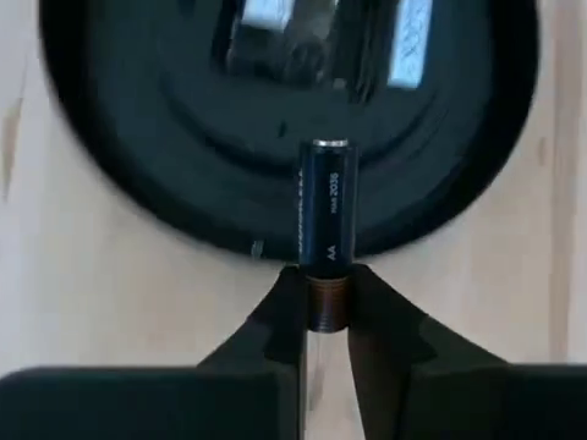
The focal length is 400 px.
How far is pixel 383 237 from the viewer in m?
0.18

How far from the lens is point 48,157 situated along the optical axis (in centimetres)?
17.6

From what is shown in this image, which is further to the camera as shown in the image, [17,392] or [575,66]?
[575,66]

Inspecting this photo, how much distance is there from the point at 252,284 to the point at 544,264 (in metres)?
0.14

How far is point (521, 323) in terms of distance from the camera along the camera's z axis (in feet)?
0.63

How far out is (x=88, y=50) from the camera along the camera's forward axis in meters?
0.18

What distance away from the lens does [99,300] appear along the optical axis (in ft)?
0.56

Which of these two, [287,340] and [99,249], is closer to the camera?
[287,340]

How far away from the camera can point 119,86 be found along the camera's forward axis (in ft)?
0.57

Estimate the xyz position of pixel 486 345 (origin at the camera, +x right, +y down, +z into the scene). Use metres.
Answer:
(0.092, 0.060, 0.187)

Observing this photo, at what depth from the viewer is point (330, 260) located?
0.09m

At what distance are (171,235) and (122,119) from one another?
55 mm

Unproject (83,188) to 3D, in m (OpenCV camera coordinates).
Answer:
(-0.094, -0.014, 0.176)

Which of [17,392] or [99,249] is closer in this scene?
[17,392]

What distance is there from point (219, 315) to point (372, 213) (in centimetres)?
8.3

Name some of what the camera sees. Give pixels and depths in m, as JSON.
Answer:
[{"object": "AA battery", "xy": [324, 226], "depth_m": 0.092}]

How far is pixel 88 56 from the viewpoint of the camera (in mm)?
176

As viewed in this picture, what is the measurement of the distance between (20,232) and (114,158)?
0.171 ft
